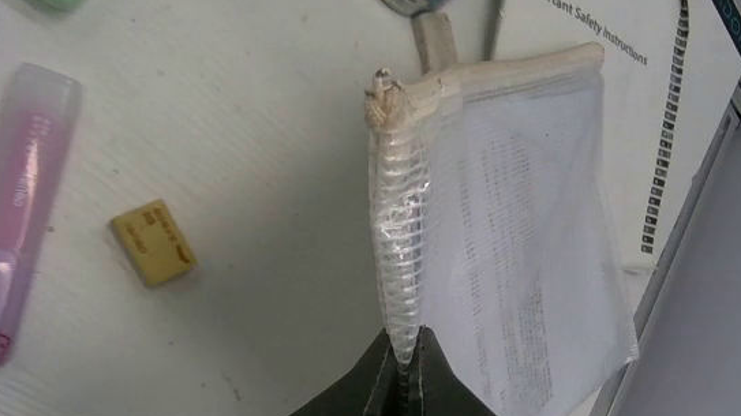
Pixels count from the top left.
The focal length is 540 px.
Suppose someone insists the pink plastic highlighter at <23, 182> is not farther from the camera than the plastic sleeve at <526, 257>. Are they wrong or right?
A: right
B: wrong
A: right
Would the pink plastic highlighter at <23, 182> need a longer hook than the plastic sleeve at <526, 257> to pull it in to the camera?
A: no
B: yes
A: no
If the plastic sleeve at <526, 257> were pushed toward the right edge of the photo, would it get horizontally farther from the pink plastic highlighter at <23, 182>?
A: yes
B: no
A: yes
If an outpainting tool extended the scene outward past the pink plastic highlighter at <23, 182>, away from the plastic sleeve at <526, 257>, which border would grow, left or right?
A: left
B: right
A: left
